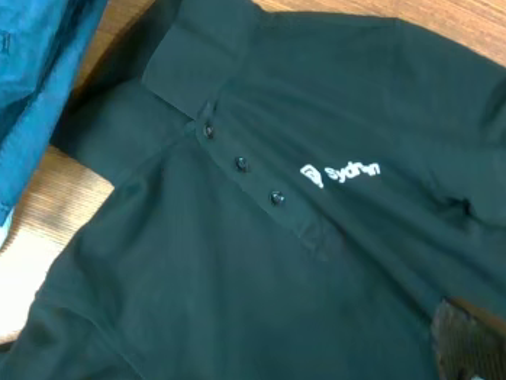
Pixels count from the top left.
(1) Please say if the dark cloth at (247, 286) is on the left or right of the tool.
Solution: Right
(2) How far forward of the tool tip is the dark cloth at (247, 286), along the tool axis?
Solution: About 21 cm
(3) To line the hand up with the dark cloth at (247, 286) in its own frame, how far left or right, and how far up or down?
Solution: 3 cm to the right; 18 cm down
